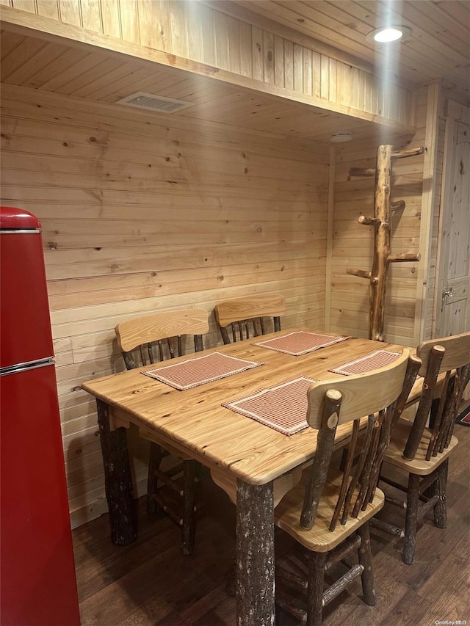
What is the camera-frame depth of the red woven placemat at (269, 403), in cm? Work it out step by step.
Edges: (228, 409), (313, 380)
Physical size across the view: about 33.0 cm
Apparent size = sqrt((313 - 228)^2 + (409 - 380)^2) = 90 px
Focal length: about 440 px
Depth = focal length * physical size / apparent size = 440 * 33.0 / 90 = 161.3 cm
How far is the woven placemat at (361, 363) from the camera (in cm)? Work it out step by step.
Edges: (330, 370), (401, 352)
Physical size across the view: about 35.4 cm
Apparent size = sqrt((401 - 330)^2 + (370 - 352)^2) = 73 px
Depth = focal length * physical size / apparent size = 440 * 35.4 / 73 = 213.4 cm
